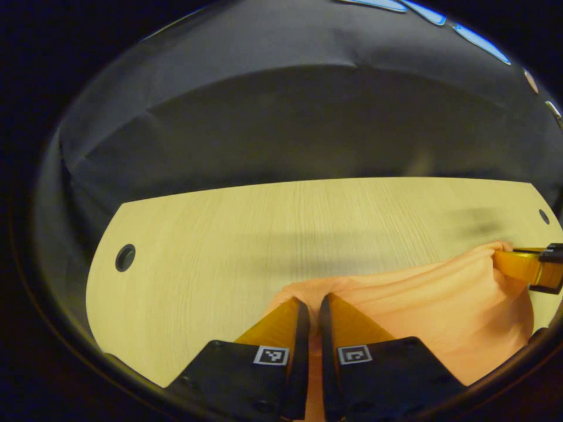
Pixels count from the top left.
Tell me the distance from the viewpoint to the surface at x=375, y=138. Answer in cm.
It's about 26.6 cm away.

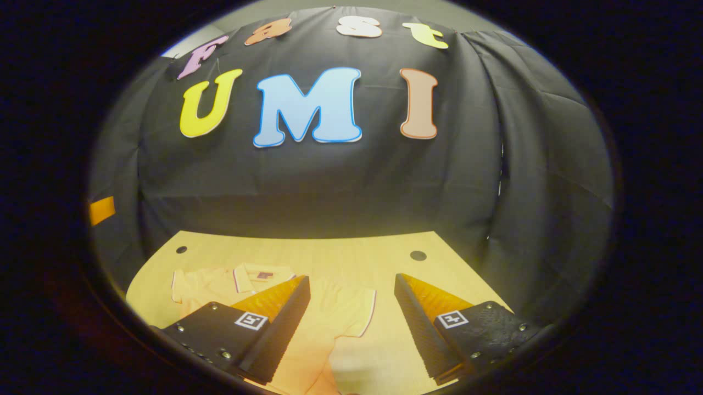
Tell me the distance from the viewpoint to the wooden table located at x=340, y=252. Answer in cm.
It's about 53.6 cm away.

